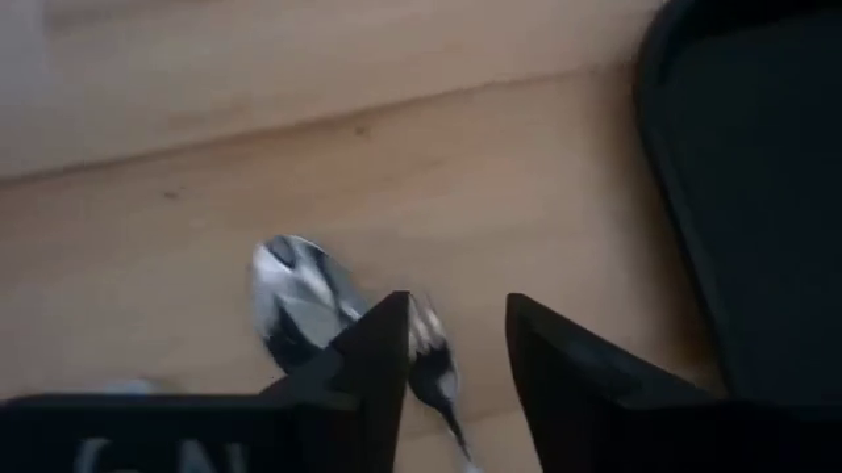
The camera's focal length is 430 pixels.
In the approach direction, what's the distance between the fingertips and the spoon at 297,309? 4.7 cm
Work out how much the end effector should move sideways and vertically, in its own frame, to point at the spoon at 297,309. 5.8 cm left / 2.5 cm down
